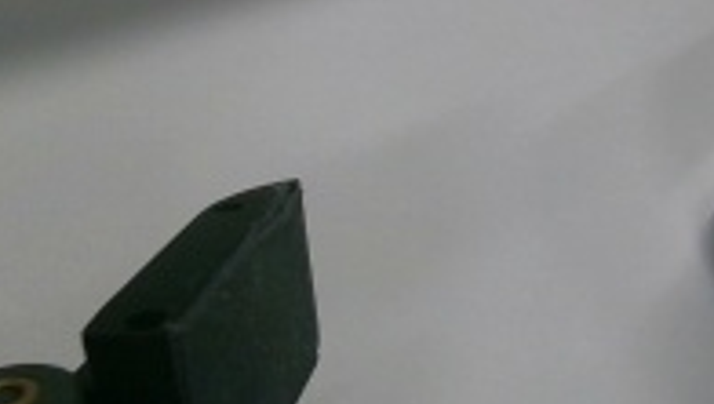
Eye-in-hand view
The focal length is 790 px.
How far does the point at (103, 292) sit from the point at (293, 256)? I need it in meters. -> 0.071 m.
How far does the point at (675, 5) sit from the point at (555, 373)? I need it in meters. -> 0.131 m.
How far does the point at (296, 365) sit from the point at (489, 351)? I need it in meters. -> 0.081 m.
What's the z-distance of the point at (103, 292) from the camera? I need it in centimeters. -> 16.1 cm.
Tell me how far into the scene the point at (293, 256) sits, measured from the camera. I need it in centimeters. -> 10.3 cm.
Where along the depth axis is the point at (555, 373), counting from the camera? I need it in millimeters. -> 175 mm.
